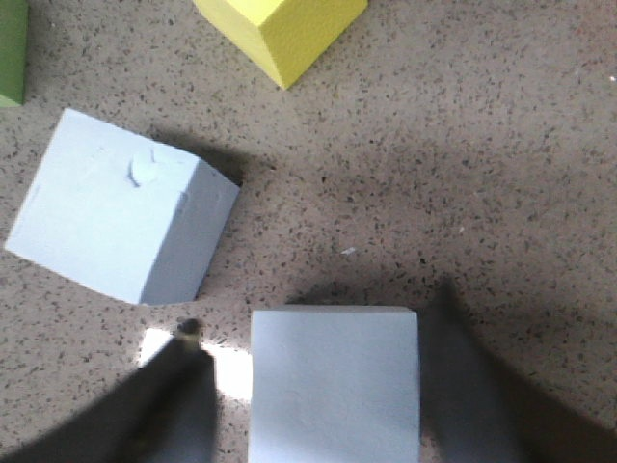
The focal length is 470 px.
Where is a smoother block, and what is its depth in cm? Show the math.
Position in the image: (125, 212)
Opposite edges: (36, 177), (213, 252)
Apparent size = √((213 - 36)² + (252 - 177)²) = 192 px
Actual size ≈ 8.0 cm
Distance from the camera = focal length × actual size / apparent size = 470 × 8.0 / 192 = 19.6 cm
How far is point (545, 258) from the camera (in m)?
0.21
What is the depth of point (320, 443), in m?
0.15
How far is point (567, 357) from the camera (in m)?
0.21
